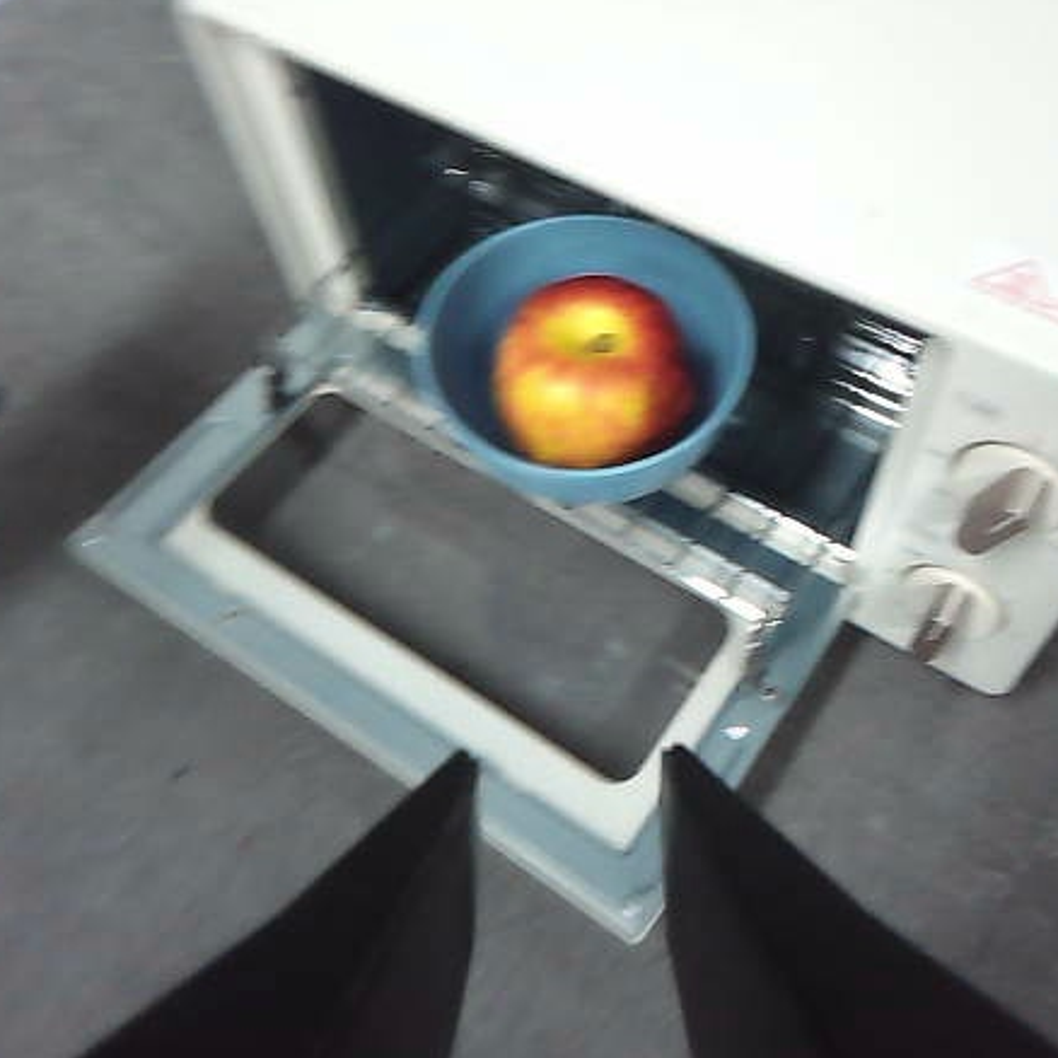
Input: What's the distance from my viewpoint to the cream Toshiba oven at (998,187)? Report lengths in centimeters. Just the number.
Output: 32.0
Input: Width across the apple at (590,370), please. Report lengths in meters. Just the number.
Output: 0.068
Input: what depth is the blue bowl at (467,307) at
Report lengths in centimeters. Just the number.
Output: 41.6
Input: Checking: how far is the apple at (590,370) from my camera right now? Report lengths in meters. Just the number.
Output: 0.371
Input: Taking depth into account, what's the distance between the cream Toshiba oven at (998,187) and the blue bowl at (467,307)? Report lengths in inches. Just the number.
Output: 7.5
